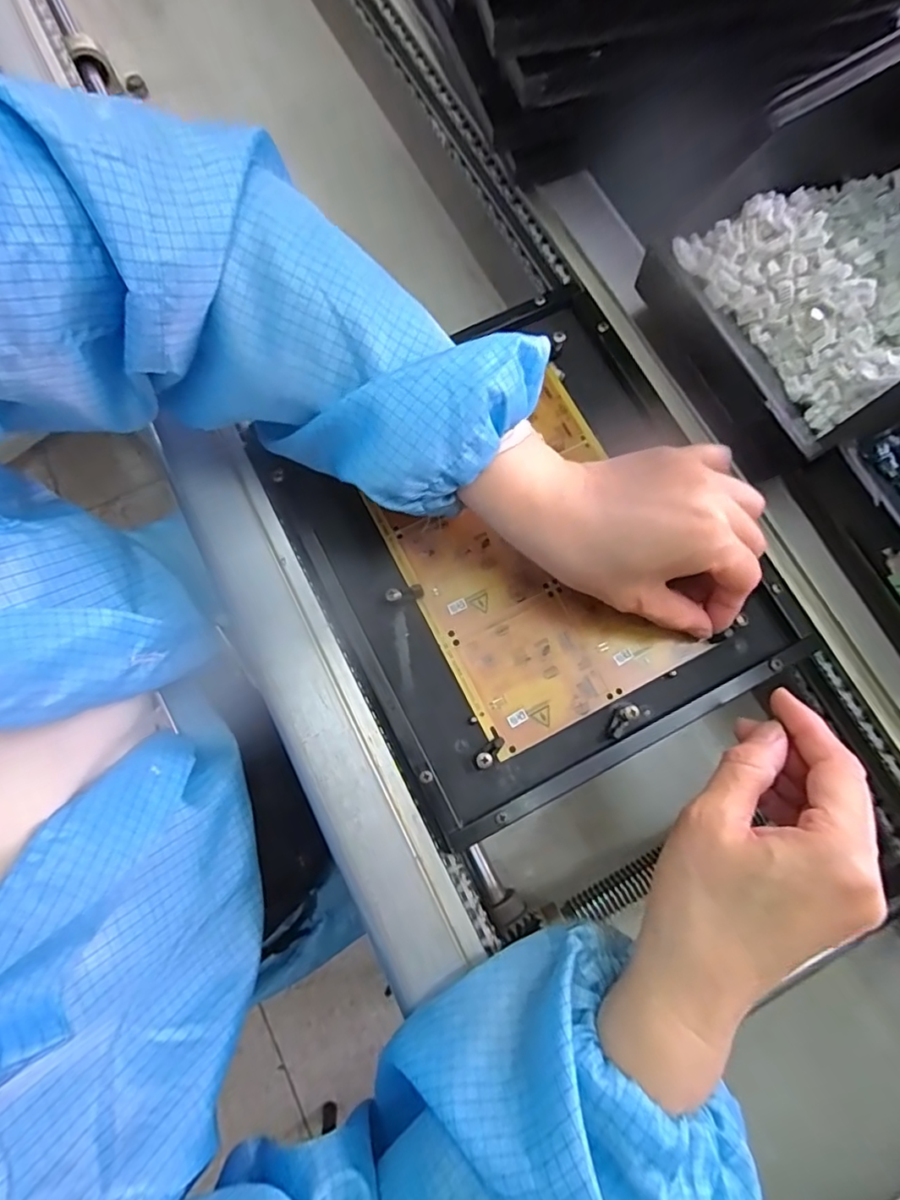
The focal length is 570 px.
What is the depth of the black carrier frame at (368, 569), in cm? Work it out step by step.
Endpoints: (465, 329), (666, 738)
Real span ≈ 26.7 cm
Span in pixels = √((666 − 465)² + (738 − 329)²) = 456 px
Depth = focal length × real span ÷ span in pixels = 570 × 26.7 ÷ 456 = 33.4 cm
